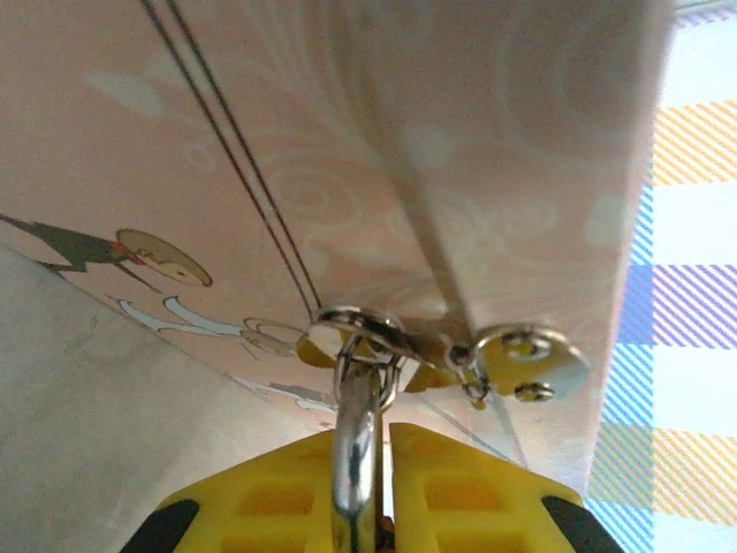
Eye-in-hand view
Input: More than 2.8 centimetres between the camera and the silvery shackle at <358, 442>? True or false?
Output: True.
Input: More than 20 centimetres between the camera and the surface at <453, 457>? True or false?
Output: False.
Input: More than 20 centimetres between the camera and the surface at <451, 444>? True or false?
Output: False.
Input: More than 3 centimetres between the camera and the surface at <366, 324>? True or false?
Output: True.
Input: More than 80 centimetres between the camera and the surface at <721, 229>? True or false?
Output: False.
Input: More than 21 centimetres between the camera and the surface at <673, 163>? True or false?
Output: True.
